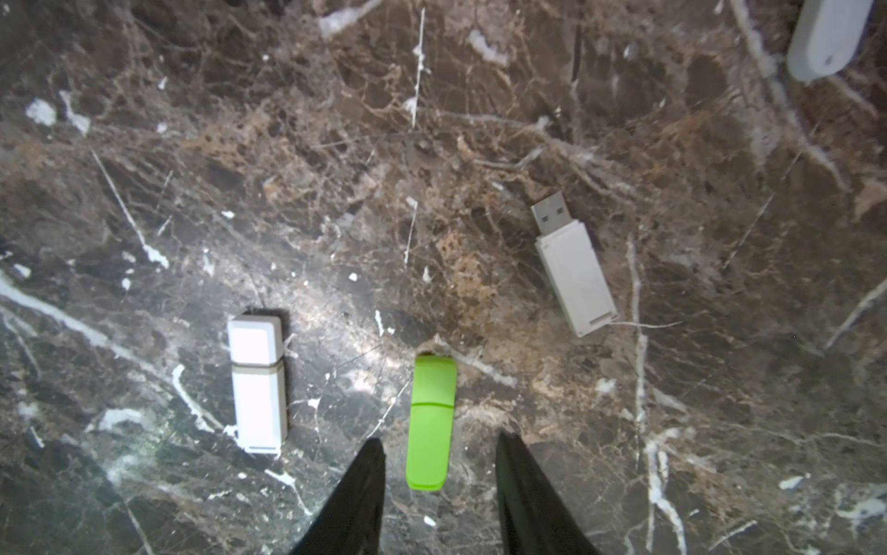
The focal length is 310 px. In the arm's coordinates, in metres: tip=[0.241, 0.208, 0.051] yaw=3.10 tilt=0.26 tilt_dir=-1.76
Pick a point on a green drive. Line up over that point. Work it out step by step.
Green drive: pixel (431, 422)
Spot straight below the gripper: (440, 389)
Error right in the image: about -0.003 m
Error up in the image: about -0.014 m
Image right, in the arm's axes = (cos(yaw), sin(yaw)) = (cos(3.10), sin(3.10)) = (-0.999, 0.042)
Image up, in the arm's axes = (-sin(yaw), cos(yaw)) = (-0.042, -0.999)
Move = error right * image right + error up * image up = -0.003 * (-0.999, 0.042) + (-0.014) * (-0.042, -0.999) = (0.004, 0.014) m
Target = tip + move = (0.241, 0.208) + (0.004, 0.014) = (0.245, 0.222) m
Length of the move = sqrt(0.004^2 + 0.014^2) = 0.015 m
Lined up already (within 0.02 m)? 0.015 < 0.02, so yes
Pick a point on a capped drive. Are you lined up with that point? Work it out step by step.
Capped drive: pixel (257, 385)
Spot straight below the gripper: (440, 389)
Error right in the image: about -0.074 m
Error up in the image: about 0.003 m
Image right, in the arm's axes = (cos(yaw), sin(yaw)) = (cos(3.10), sin(3.10)) = (-0.999, 0.042)
Image up, in the arm's axes = (-sin(yaw), cos(yaw)) = (-0.042, -0.999)
Move = error right * image right + error up * image up = -0.074 * (-0.999, 0.042) + 0.003 * (-0.042, -0.999) = (0.074, -0.006) m
Target = tip + move = (0.241, 0.208) + (0.074, -0.006) = (0.315, 0.202) m
Length of the move = sqrt(0.074^2 + (-0.006)^2) = 0.074 m
Lined up (within 0.02 m)? 0.074 >= 0.02, so no
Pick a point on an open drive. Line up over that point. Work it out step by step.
Open drive: pixel (574, 273)
Spot straight below the gripper: (440, 389)
Error right in the image: about 0.051 m
Error up in the image: about 0.046 m
Image right, in the arm's axes = (cos(yaw), sin(yaw)) = (cos(3.10), sin(3.10)) = (-0.999, 0.042)
Image up, in the arm's axes = (-sin(yaw), cos(yaw)) = (-0.042, -0.999)
Move = error right * image right + error up * image up = 0.051 * (-0.999, 0.042) + 0.046 * (-0.042, -0.999) = (-0.053, -0.044) m
Target = tip + move = (0.241, 0.208) + (-0.053, -0.044) = (0.188, 0.164) m
Length of the move = sqrt((-0.053)^2 + (-0.044)^2) = 0.069 m
Lined up already (within 0.02 m)? 0.069 >= 0.02, so no
